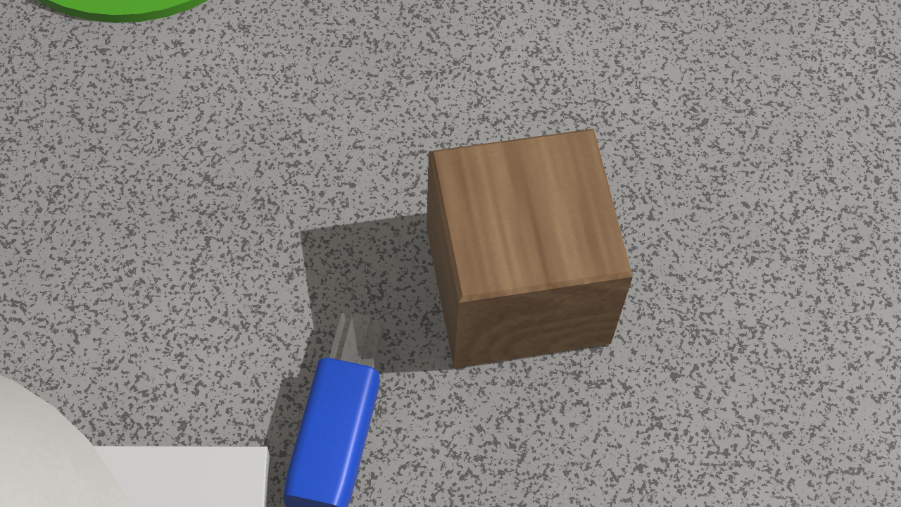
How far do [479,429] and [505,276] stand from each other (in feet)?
0.166

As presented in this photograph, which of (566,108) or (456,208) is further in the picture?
(566,108)

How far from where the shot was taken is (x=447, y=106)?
426 mm

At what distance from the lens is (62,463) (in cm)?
16.9

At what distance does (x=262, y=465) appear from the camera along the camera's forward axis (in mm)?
362

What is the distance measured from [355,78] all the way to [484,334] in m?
0.103

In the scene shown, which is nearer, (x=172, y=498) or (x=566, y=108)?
(x=172, y=498)

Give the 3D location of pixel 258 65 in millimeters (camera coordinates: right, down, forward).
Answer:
(-59, -57, 431)

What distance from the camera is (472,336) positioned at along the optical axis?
369mm

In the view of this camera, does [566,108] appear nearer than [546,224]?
No

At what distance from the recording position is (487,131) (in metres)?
0.423

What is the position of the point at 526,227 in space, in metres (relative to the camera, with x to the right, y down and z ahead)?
(0.019, -0.007, 0.358)

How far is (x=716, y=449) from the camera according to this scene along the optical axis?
14.91 inches

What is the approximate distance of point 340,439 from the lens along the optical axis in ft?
1.188

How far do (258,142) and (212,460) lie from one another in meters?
0.103

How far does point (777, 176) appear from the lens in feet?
1.372

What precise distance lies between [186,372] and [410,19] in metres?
0.133
